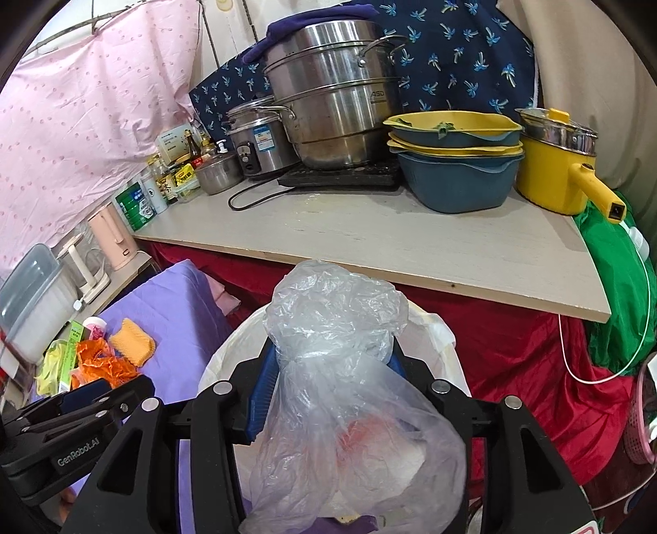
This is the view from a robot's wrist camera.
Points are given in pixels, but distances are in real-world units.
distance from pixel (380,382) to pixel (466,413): 3.2 cm.
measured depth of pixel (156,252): 75.5 cm.
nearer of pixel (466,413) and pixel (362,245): Pixel (466,413).
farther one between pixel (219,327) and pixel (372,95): Pixel (219,327).
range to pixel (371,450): 6.1 cm.
